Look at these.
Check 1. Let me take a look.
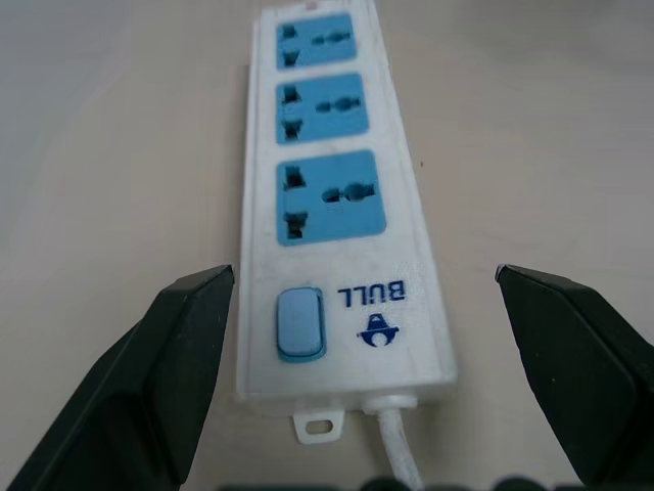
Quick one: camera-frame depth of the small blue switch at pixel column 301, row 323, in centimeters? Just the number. 11.3
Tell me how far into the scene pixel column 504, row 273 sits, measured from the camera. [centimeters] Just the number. 10.1
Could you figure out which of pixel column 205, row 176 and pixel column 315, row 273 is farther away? pixel column 205, row 176
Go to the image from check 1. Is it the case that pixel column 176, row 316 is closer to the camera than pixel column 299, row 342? yes
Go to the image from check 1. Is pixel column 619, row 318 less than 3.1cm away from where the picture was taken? no
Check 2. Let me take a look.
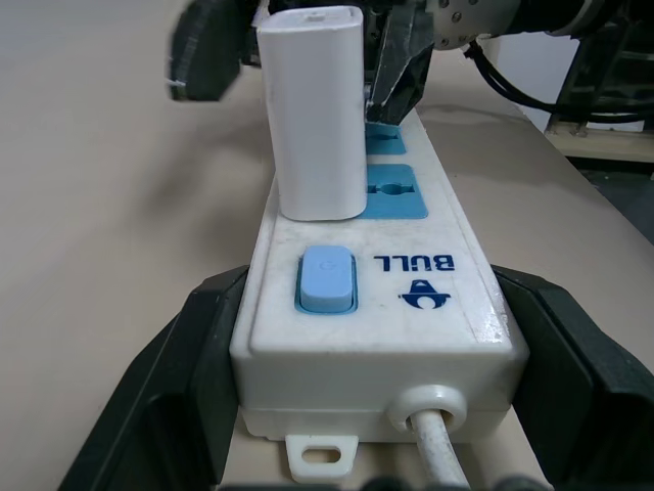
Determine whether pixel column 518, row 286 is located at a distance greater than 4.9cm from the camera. yes
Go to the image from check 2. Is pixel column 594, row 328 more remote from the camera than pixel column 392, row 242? no
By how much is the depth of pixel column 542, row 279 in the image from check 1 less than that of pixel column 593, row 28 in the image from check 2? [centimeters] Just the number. 13.9
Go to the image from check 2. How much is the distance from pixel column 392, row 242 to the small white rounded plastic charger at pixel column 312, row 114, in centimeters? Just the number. 3.6
